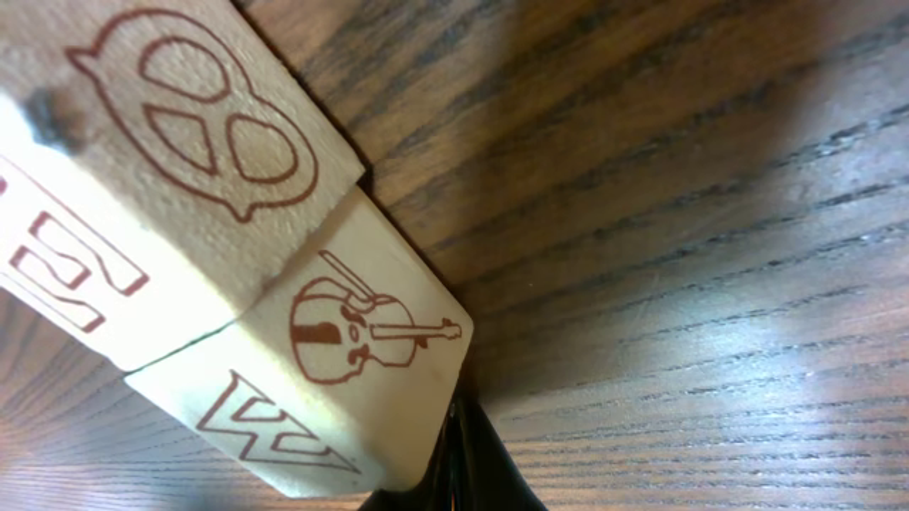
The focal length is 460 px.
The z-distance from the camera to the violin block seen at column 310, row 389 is 5.2 centimeters.
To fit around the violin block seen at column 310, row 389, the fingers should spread 3.7 centimeters.
